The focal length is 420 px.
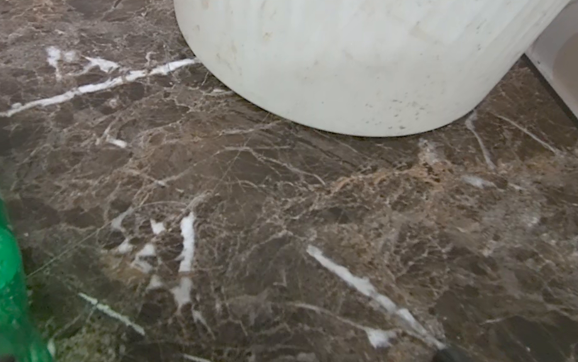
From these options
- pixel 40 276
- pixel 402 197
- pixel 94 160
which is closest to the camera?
pixel 40 276

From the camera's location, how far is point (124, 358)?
0.15m

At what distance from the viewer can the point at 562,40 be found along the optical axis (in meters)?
0.36

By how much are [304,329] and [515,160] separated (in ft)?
0.50

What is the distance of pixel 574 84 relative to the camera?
0.36 meters

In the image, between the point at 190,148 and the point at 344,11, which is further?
the point at 190,148

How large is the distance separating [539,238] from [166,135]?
186 mm

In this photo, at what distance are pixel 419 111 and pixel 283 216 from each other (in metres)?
0.09

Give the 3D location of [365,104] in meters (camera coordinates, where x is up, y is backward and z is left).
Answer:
(0.036, -0.213, -0.036)

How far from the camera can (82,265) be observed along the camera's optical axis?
0.547 feet

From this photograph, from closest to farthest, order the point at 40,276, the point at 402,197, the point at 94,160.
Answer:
the point at 40,276 → the point at 94,160 → the point at 402,197

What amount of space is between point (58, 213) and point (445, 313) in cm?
16.9

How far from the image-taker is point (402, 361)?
17.9 cm

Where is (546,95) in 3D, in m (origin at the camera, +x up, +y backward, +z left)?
(0.052, -0.286, -0.156)

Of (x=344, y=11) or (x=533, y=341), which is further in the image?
(x=533, y=341)

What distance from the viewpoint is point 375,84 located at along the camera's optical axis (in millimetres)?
202

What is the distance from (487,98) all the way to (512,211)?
0.244ft

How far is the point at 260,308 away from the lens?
0.18 metres

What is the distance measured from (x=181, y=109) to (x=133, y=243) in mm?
76

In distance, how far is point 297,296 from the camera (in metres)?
0.18

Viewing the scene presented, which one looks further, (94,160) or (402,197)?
(402,197)

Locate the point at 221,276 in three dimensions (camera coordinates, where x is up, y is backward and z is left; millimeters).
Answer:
(-36, -179, 29)

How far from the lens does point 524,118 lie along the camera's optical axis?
10.65 inches
